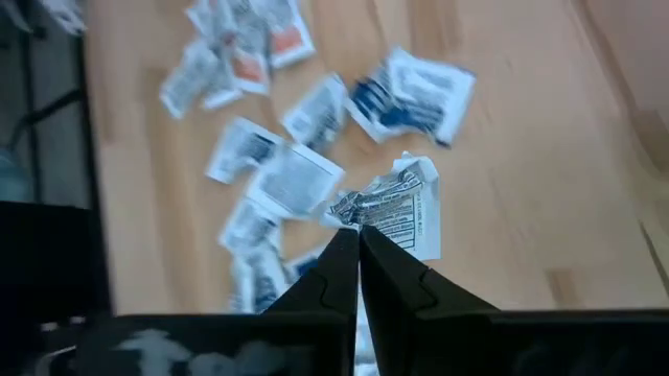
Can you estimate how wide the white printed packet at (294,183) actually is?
approx. 1.9 inches
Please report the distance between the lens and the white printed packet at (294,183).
approx. 8.7 inches
